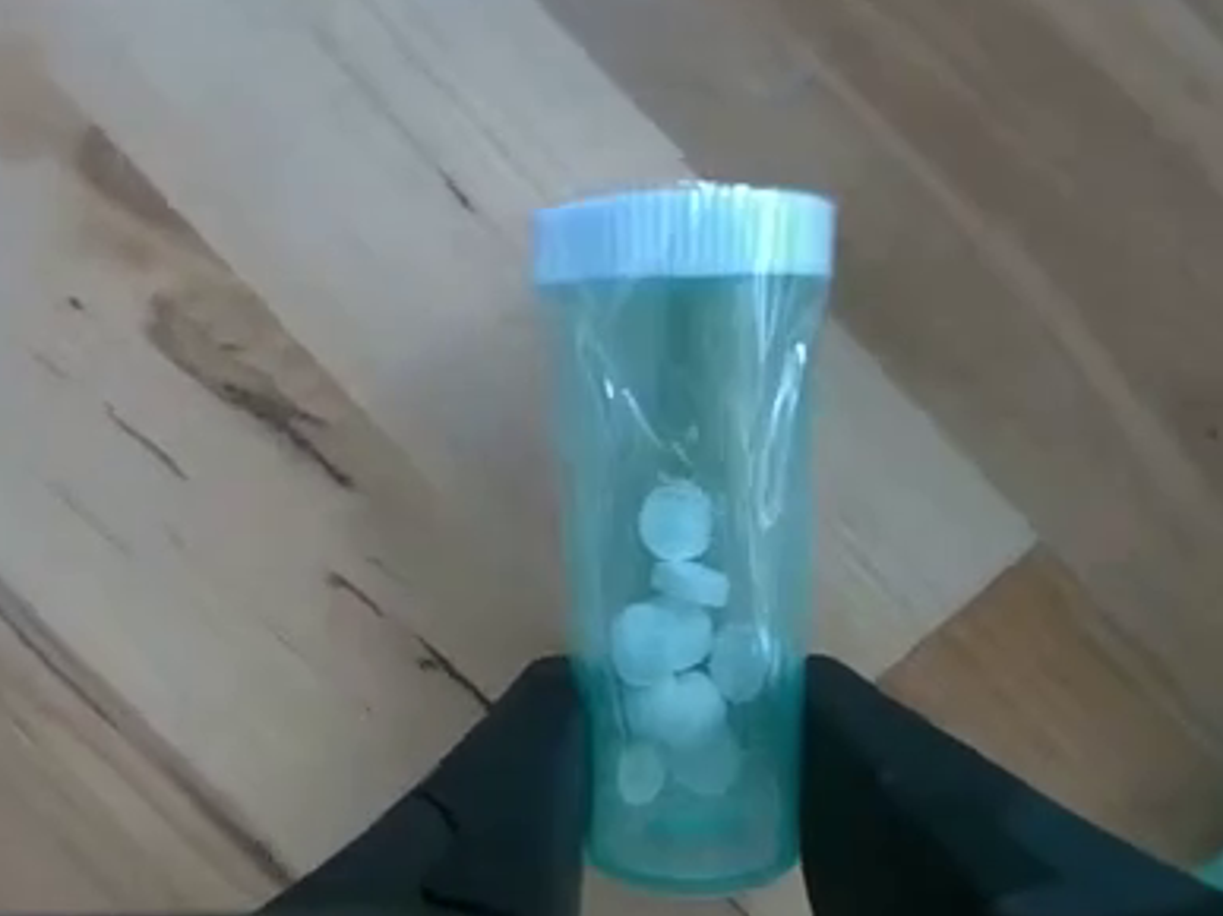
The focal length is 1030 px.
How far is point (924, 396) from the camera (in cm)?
10.3
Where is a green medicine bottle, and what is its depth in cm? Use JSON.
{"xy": [687, 497], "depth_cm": 9.3}
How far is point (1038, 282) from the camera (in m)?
0.101
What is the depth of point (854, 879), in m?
0.080
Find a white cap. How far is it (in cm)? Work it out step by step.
Pixel: (687, 238)
Edge pixels: (531, 237), (831, 230)
Span in the image = √((831 − 531)² + (237 − 230)²) = 300 px
Actual span ≈ 2.7 cm
Depth = focal length × actual span / span in the image = 1030 × 2.7 / 300 = 9.3 cm
